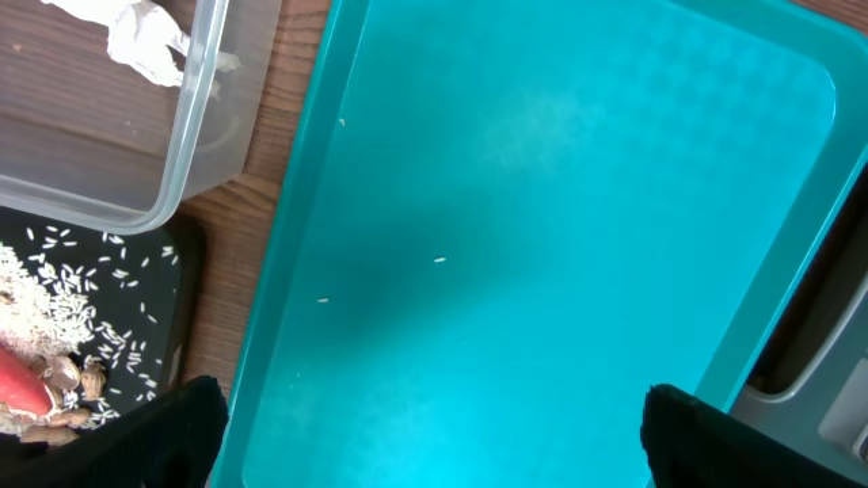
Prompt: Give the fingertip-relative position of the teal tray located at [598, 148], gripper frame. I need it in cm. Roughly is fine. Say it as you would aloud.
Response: right: nine centimetres, up: one centimetre, forward: eighteen centimetres

